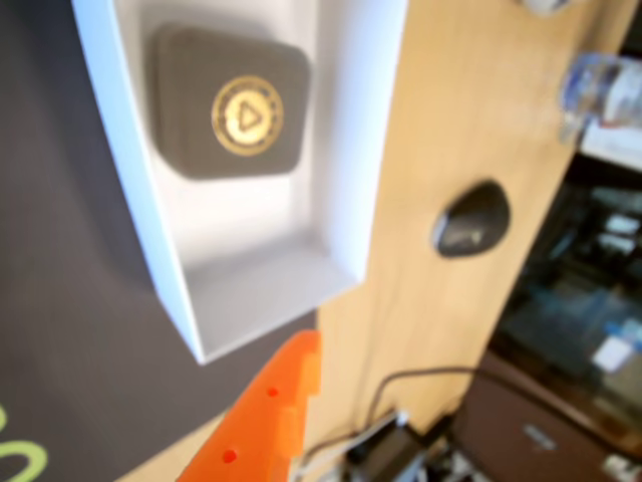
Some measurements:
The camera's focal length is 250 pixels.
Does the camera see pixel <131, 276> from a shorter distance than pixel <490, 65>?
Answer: yes
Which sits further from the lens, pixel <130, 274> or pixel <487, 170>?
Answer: pixel <487, 170>
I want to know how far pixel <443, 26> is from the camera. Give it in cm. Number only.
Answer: 27.8
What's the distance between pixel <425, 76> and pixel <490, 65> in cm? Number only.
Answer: 12.9
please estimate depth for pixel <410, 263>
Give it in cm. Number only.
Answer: 43.0
